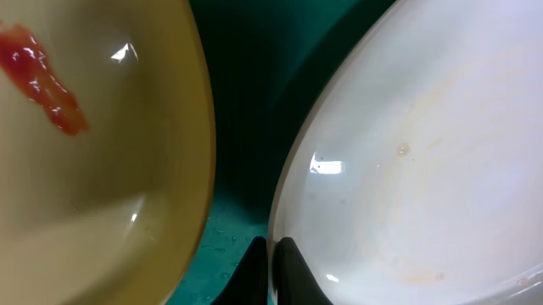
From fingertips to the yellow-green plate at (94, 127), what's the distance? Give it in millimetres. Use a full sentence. The Euclidean distance from the gripper fingertips to the yellow-green plate at (94, 127) is 67 mm.
